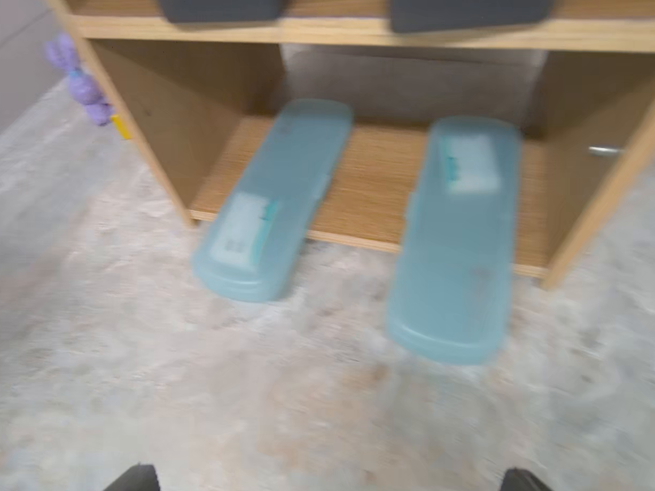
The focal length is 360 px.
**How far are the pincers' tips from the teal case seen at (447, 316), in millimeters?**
approximately 160 mm

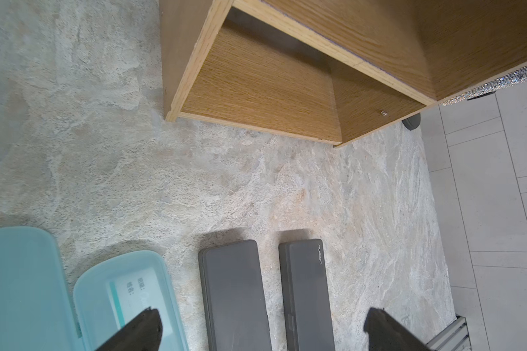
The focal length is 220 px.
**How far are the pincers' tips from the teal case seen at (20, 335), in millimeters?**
approximately 195 mm

